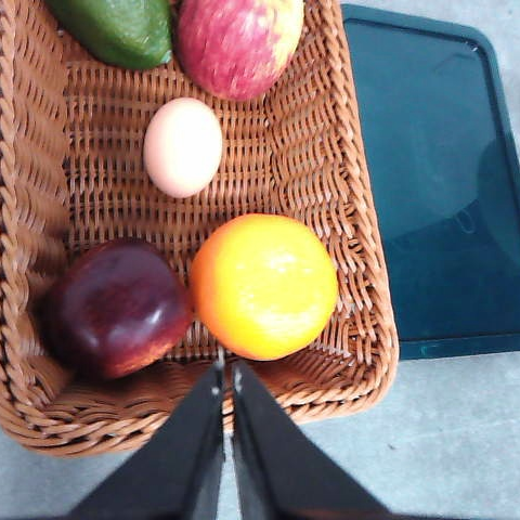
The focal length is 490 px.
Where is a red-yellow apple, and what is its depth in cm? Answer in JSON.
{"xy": [237, 43], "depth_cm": 26.7}
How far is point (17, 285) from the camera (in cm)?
21.2
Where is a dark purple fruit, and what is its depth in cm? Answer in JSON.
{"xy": [116, 308], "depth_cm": 21.3}
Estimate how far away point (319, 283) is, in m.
0.25
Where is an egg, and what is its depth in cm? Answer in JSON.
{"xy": [183, 146], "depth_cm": 26.5}
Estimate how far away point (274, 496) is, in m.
0.07
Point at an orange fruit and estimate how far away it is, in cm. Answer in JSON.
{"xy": [264, 285], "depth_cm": 23.9}
